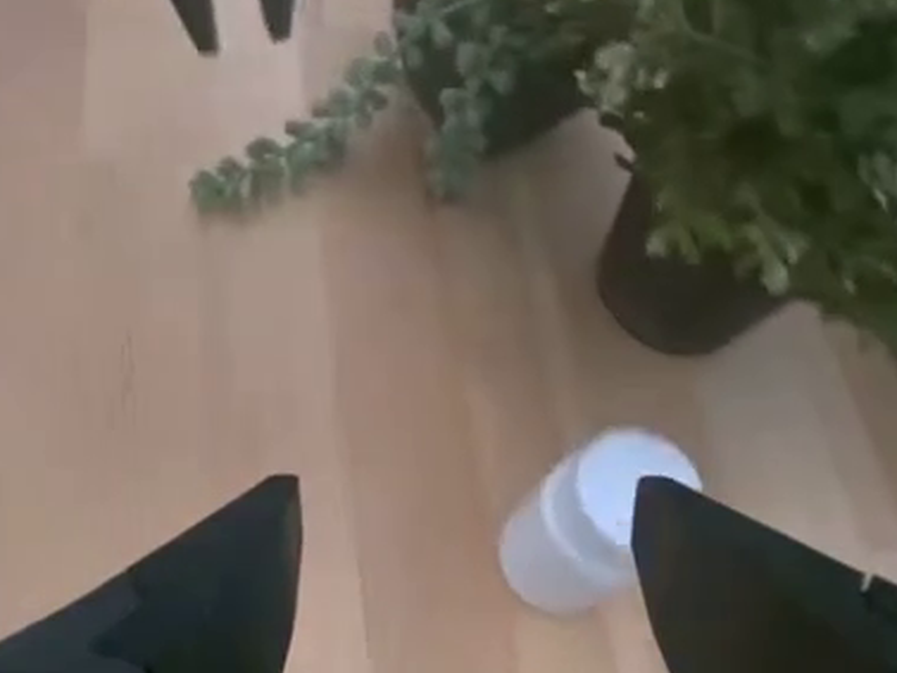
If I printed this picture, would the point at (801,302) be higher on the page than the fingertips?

yes

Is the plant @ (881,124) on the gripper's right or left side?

right

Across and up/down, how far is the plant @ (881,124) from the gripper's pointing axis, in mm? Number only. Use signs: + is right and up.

92, 54

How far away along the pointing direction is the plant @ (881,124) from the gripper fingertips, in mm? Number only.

74

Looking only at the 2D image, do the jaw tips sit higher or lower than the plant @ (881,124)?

lower

